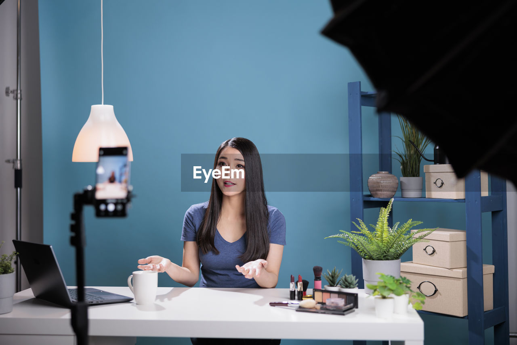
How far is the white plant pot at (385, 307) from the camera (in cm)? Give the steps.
Edge pixels: (380, 296), (380, 317)
True size across the view ≈ 6.5 cm
Size in the image = 317 − 296 = 21 px
Focal length ≈ 440 px
Distance = focal length × true size / size in the image = 440 × 6.5 / 21 = 136.2 cm
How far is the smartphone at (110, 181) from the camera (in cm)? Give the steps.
Edge pixels: (113, 147), (112, 217)
True size across the view ≈ 13.5 cm
Size in the image = √((113 − 112)² + (217 − 147)²) = 70 px
Distance = focal length × true size / size in the image = 440 × 13.5 / 70 = 84.9 cm
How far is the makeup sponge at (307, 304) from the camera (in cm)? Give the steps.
Edge pixels: (299, 303), (316, 303)
True size across the view ≈ 5.8 cm
Size in the image = 316 − 299 = 17 px
Distance = focal length × true size / size in the image = 440 × 5.8 / 17 = 150.1 cm
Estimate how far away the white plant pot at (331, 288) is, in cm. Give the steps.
Edge pixels: (324, 287), (339, 289)
True size across the view ≈ 5.6 cm
Size in the image = √((339 − 324)² + (289 − 287)²) = 15 px
Distance = focal length × true size / size in the image = 440 × 5.6 / 15 = 164.3 cm
